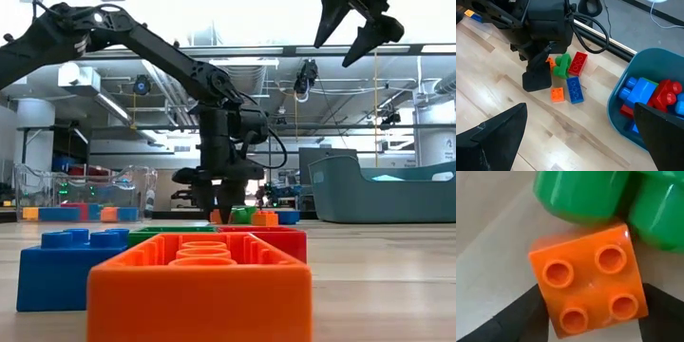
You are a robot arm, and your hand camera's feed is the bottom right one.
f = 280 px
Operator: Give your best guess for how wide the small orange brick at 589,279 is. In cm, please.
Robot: 3.1
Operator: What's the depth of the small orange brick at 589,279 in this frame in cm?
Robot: 8.9
